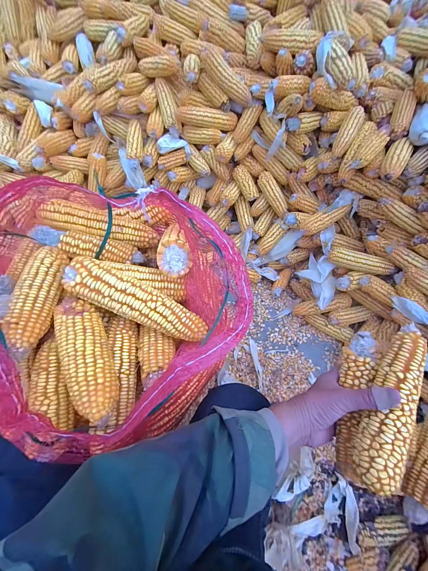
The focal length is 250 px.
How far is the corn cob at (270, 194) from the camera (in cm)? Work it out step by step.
Opposite edges: (260, 173), (285, 213)
Actual size ≈ 15.2 cm
Size in the image = √((285 - 260)² + (213 - 173)²) = 47 px
Distance from the camera = focal length × actual size / size in the image = 250 × 15.2 / 47 = 80.9 cm
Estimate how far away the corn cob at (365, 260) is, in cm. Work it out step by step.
Opposite edges: (329, 253), (395, 271)
Actual size ≈ 19.4 cm
Size in the image = √((395 - 329)² + (271 - 253)²) = 68 px
Distance from the camera = focal length × actual size / size in the image = 250 × 19.4 / 68 = 71.3 cm
